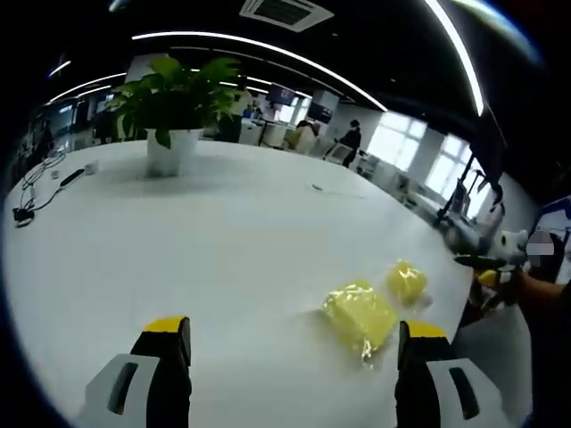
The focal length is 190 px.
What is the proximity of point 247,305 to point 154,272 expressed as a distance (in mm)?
128

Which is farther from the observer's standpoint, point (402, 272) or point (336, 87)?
point (336, 87)

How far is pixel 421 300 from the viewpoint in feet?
1.009

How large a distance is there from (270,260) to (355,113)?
21.071 feet

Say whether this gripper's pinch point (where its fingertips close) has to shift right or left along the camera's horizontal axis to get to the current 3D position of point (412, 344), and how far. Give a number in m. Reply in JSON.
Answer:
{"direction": "right", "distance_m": 0.058}

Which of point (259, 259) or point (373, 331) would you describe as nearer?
point (373, 331)

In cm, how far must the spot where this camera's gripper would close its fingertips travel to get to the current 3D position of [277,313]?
9.8

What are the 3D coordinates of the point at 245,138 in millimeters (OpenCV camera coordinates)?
(-823, -1564, 2793)

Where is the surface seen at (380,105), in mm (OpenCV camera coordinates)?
(2392, -3564, 4018)

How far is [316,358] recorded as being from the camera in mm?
172

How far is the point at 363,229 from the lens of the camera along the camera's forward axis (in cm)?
48.5

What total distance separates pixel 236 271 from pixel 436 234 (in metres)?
0.968

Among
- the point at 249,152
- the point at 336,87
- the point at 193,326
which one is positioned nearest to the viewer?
the point at 193,326

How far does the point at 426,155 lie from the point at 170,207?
5.099 meters

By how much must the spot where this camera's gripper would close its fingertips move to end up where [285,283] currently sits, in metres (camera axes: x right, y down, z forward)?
(-0.011, 0.019, 0.129)

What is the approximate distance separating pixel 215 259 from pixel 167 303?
0.314 feet

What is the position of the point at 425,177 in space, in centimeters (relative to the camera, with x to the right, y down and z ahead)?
(314.8, -132.6, 365.2)

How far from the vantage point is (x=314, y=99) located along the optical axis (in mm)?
5123

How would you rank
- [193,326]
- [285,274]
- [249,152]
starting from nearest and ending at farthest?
[193,326] < [285,274] < [249,152]

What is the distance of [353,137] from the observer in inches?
128.08

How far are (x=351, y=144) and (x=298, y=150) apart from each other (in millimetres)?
1469

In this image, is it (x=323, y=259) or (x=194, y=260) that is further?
(x=323, y=259)

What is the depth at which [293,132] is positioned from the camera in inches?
93.12

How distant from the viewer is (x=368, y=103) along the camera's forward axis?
4522 millimetres

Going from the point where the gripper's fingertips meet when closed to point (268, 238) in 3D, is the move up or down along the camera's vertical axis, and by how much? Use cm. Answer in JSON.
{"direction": "up", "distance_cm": 4.0}

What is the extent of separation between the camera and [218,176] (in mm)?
480

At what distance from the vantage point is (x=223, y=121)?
217.2 cm
